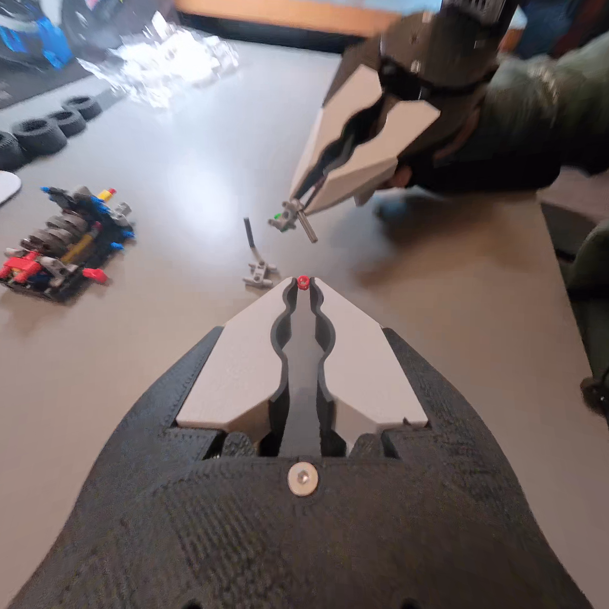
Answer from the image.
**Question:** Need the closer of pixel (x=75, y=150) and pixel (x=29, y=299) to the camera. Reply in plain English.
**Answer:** Of pixel (x=75, y=150) and pixel (x=29, y=299), the one in front from the camera's view is pixel (x=29, y=299).

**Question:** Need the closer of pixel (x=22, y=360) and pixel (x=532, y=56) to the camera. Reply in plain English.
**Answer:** Of pixel (x=22, y=360) and pixel (x=532, y=56), the one in front from the camera's view is pixel (x=22, y=360).

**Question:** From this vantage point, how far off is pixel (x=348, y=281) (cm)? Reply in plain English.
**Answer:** Relative to the camera, pixel (x=348, y=281) sits at a depth of 21.9 centimetres.

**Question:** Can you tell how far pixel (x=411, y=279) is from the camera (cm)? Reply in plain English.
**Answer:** Seen from the camera, pixel (x=411, y=279) lies at a depth of 22.1 centimetres.

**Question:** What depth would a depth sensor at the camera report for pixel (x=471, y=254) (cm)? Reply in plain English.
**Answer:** From the viewpoint of this photo, pixel (x=471, y=254) is 23.9 centimetres away.

